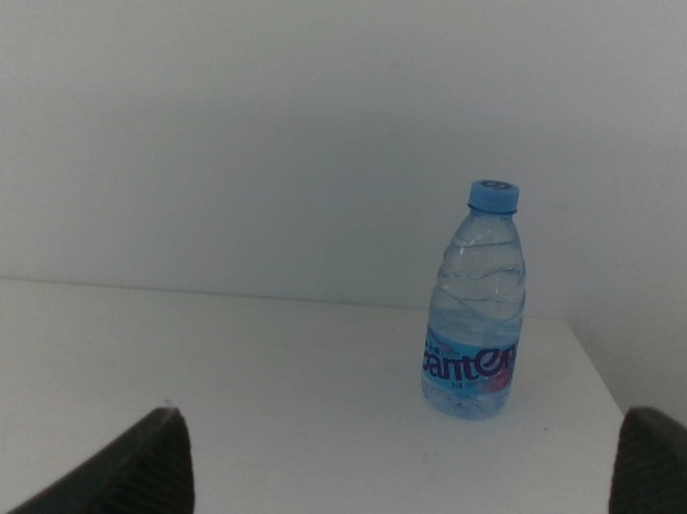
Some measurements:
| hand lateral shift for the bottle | 63 mm right |
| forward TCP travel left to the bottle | 311 mm |
